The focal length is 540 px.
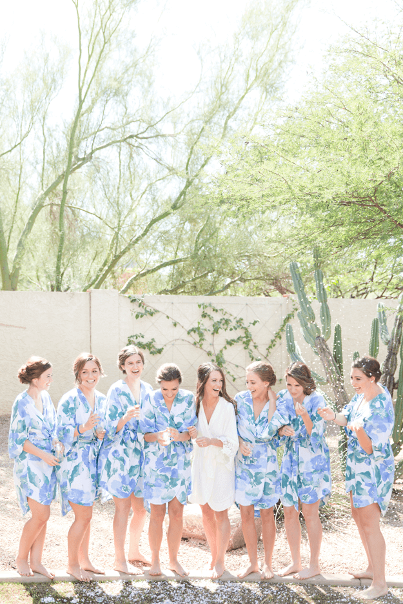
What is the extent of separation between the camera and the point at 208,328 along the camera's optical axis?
8281 mm

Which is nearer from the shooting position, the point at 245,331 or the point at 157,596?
the point at 157,596

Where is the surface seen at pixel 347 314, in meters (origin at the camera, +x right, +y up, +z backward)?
(2.33, -0.21, -8.65)

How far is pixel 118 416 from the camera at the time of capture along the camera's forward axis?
3.42 m

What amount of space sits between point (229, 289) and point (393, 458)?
290 inches

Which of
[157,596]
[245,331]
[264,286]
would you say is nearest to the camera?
[157,596]

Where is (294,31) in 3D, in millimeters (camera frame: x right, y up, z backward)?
(1663, 4851, -9734)

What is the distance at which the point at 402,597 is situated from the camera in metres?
3.11

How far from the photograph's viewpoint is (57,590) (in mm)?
3100

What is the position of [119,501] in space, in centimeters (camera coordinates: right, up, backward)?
(-51, -125, -340)

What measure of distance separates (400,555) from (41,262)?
715 centimetres

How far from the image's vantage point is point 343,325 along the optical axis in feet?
28.4

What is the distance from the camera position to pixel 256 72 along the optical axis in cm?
965

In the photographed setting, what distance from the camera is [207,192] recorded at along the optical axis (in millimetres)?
7703

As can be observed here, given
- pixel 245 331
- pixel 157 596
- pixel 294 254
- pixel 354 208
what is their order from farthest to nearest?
pixel 245 331 > pixel 294 254 > pixel 354 208 > pixel 157 596

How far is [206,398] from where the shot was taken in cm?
358

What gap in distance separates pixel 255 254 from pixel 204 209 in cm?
123

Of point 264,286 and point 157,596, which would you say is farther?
point 264,286

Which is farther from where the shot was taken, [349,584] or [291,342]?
[291,342]

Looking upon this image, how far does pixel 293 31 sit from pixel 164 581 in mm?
9363

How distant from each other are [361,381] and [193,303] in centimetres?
503

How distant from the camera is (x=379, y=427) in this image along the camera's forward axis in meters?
3.25

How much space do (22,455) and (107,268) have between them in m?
6.31
